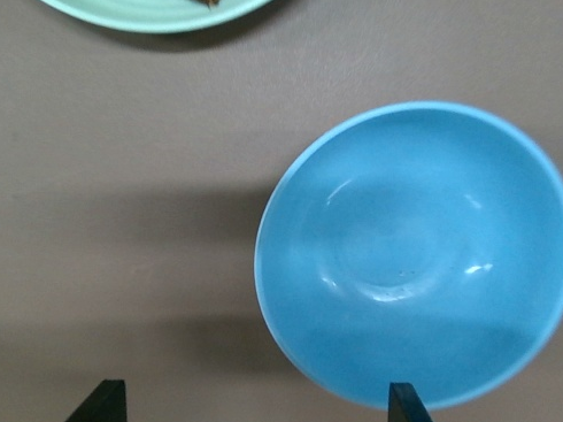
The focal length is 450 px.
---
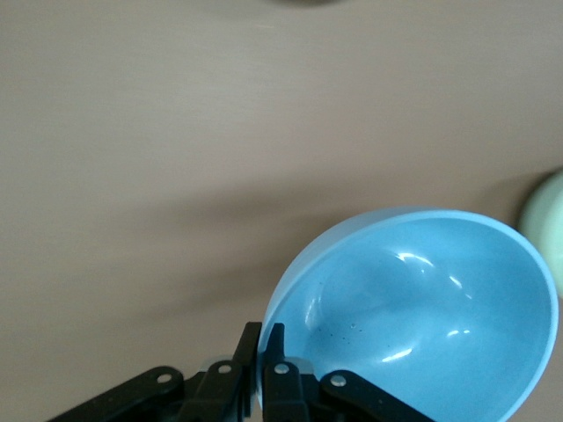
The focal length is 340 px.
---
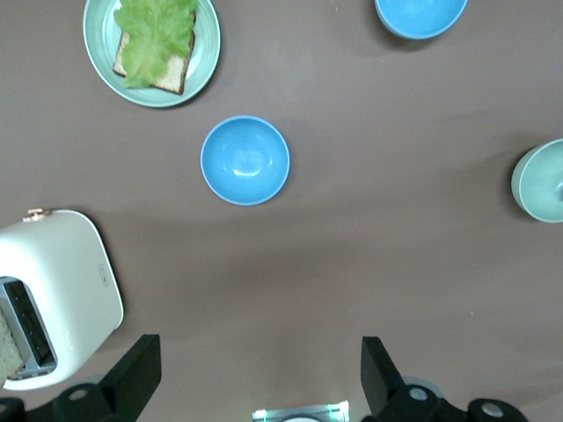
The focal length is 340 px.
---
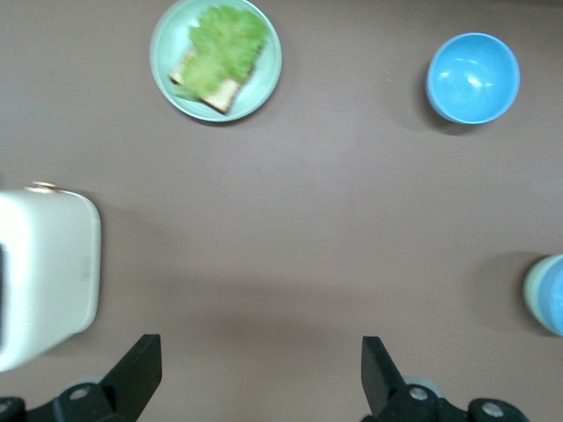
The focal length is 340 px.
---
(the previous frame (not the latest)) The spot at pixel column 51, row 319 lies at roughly 46 centimetres from the camera.
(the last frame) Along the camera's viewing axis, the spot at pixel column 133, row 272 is 57 centimetres out.
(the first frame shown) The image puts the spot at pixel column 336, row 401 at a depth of 26 centimetres.
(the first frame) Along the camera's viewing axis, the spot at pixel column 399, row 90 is 22 centimetres out.
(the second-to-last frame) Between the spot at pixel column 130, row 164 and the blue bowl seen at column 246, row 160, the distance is 19 centimetres.
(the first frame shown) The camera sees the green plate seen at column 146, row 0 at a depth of 21 centimetres.
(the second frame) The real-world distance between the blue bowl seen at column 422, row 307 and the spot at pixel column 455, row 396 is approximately 4 centimetres.
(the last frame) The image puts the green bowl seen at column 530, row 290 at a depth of 54 centimetres.
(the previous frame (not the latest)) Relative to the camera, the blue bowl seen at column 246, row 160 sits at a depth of 56 centimetres.
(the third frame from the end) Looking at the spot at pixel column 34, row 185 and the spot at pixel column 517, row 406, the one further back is the spot at pixel column 34, row 185.
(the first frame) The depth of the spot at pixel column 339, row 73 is 22 centimetres.
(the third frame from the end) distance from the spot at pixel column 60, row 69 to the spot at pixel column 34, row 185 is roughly 9 centimetres
